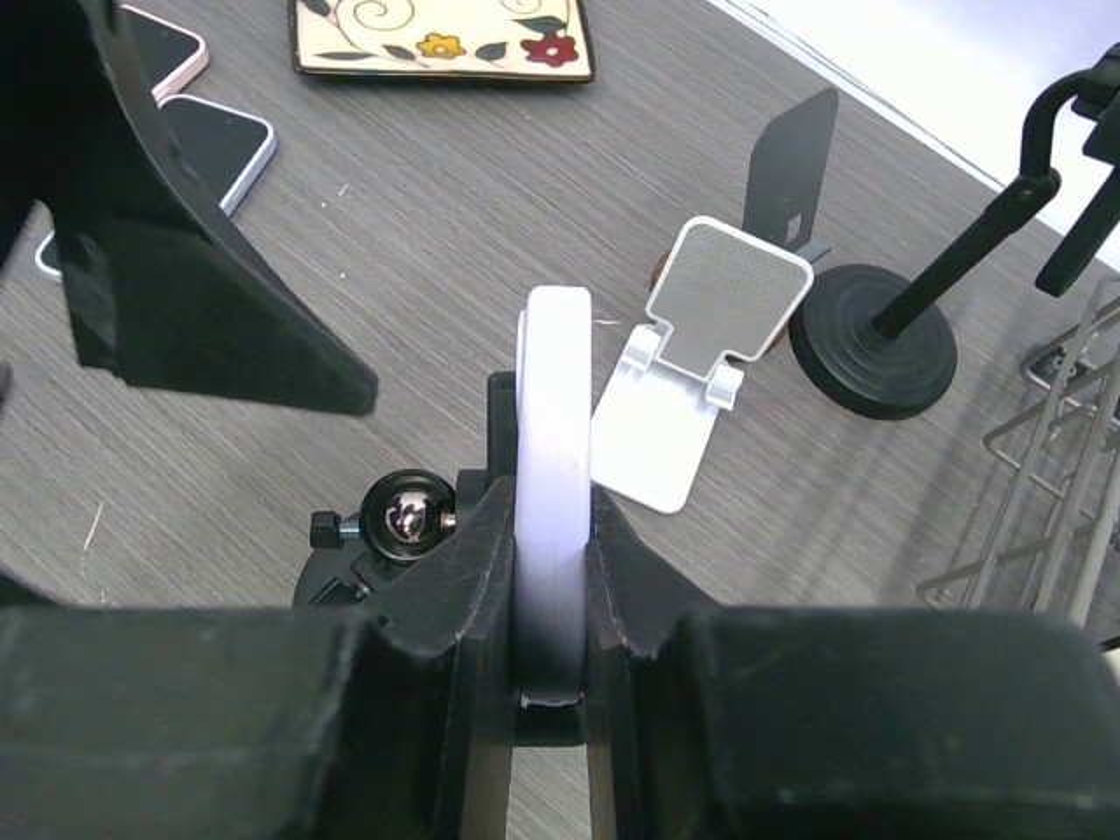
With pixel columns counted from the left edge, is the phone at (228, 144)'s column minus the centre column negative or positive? Negative
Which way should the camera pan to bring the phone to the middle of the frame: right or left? Left
